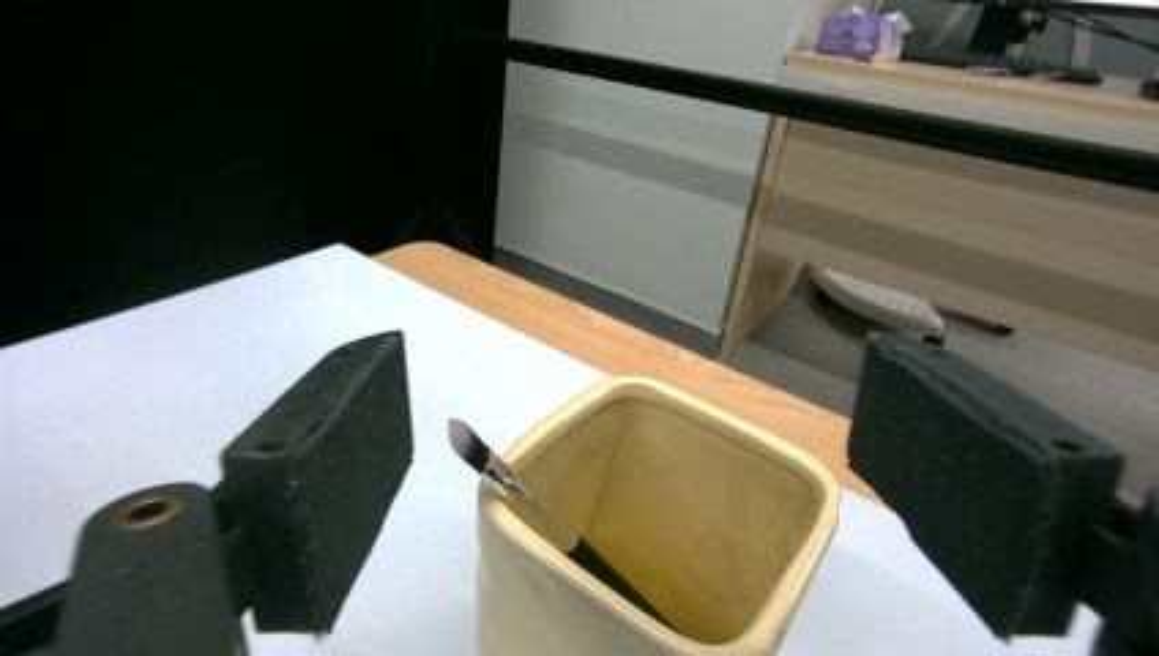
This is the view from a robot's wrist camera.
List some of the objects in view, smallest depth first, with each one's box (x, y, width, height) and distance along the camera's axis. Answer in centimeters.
beige plastic container: [478, 377, 361, 279], 20.5 cm
wooden desk: [374, 243, 501, 254], 46.4 cm
wooden desk: [724, 52, 435, 317], 107.2 cm
purple tissue pack: [815, 14, 93, 49], 114.9 cm

